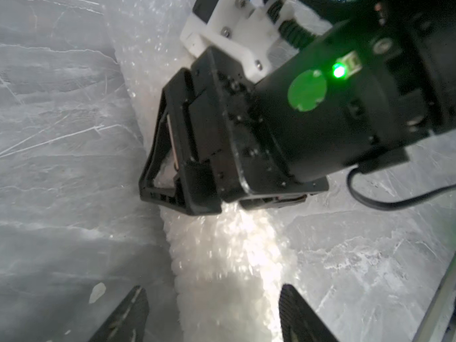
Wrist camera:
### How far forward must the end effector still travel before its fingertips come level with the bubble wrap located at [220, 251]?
About 3.2 centimeters.

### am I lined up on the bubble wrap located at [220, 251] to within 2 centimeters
Yes.

